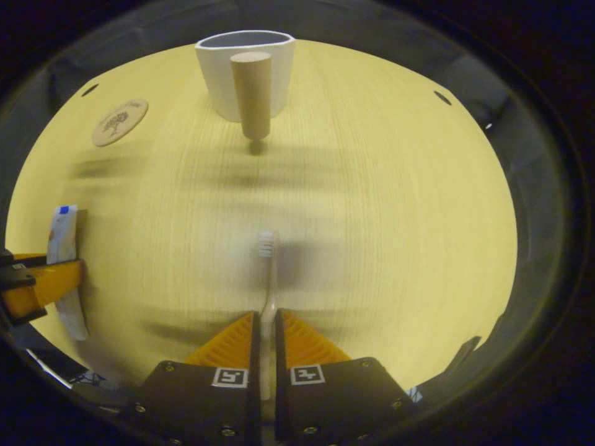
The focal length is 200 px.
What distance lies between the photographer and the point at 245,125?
0.129 meters

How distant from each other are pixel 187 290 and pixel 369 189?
7.35 inches

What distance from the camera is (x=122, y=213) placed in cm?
13.4

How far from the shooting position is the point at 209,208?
14.9 centimetres

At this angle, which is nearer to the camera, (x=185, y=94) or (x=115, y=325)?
(x=115, y=325)

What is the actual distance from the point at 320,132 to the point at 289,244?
12.7 centimetres

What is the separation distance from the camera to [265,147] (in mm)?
167

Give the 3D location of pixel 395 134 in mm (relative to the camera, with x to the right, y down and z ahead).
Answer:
(121, -118, 196)

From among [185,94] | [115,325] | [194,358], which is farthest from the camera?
[185,94]

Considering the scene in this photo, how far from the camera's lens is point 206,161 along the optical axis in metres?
0.157

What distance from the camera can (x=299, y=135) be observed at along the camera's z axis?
17.5 centimetres

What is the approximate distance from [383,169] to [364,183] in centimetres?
3.3

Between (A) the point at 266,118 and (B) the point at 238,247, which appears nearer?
(A) the point at 266,118

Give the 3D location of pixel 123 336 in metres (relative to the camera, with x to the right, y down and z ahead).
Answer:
(-0.169, 0.133, 0.108)

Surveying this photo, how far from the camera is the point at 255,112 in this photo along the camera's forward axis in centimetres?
11.4

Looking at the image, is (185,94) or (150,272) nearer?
(150,272)

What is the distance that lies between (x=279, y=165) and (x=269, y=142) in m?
0.029

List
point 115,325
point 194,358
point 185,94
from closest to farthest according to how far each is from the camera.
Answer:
point 194,358, point 115,325, point 185,94

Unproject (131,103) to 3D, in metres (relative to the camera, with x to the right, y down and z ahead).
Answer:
(-0.220, -0.199, 0.153)

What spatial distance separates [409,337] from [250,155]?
265 millimetres

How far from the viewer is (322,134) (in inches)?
7.05

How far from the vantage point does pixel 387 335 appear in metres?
0.151

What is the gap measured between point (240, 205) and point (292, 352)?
125 mm
